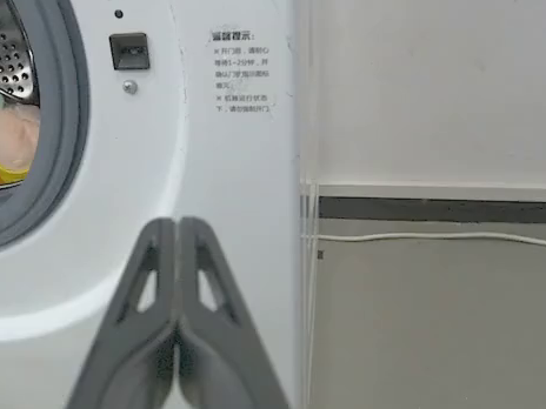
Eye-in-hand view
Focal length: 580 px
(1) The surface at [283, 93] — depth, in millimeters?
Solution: 316 millimeters
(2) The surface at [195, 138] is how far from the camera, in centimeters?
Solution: 33.5 centimeters
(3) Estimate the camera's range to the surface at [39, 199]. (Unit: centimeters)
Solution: 39.5 centimeters
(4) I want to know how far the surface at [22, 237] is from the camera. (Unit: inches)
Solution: 16.7 inches
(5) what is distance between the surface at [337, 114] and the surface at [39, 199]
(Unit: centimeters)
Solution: 59.4 centimeters
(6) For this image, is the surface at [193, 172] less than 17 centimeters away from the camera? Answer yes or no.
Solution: No
